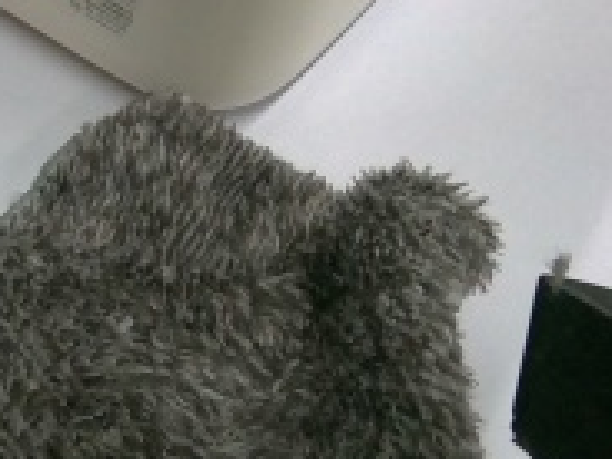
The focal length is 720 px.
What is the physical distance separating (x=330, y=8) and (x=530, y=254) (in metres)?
0.088

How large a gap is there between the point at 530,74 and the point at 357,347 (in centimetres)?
15.5

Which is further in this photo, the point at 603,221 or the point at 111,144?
the point at 603,221

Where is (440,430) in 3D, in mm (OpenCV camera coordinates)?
(20, 32, 118)

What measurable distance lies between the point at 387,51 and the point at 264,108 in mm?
51

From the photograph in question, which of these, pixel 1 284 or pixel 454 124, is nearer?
pixel 1 284

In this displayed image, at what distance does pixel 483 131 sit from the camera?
0.239m

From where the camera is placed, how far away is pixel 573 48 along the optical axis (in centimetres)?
27.2

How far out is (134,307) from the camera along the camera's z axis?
5.47 inches

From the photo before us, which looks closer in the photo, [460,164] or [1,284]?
[1,284]

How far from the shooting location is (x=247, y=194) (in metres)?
0.176

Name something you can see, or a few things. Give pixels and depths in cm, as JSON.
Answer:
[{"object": "grey fuzzy cloth", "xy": [177, 427], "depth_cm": 12.3}]

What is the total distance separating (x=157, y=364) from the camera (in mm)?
131

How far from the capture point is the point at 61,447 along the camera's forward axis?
110 millimetres

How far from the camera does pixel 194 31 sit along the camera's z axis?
0.181 metres

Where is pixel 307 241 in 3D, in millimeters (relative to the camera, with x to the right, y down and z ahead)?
(0, 3, 163)

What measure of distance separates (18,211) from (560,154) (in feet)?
0.534

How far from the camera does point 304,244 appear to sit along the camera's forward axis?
0.165m
